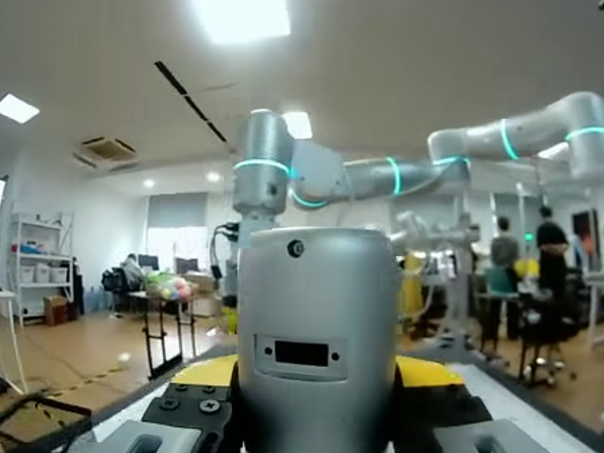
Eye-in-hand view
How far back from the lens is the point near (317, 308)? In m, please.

Close to 0.07 metres.

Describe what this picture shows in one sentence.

A wrist or gripper camera view of a bright indoor workspace shows a large silver cylindrical device in the foreground, a robot arm with glowing blue-green rings behind it, and people standing in the background on the right.

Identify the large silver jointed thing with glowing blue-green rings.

A robot arm.

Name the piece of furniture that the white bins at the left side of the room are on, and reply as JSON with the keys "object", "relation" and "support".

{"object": "white bins", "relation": "on", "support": "white shelving unit"}

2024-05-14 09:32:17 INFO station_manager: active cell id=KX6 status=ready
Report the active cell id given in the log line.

The active cell id is KX6.

